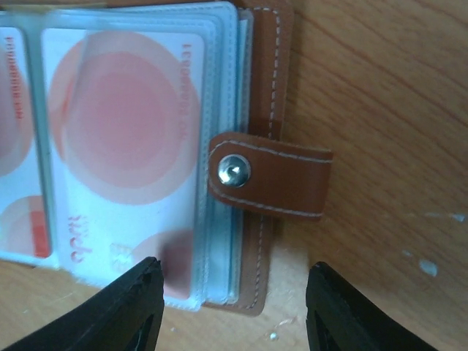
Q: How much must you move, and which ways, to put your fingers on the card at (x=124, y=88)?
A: Left 1.4 inches; up 2.2 inches; forward 0.7 inches
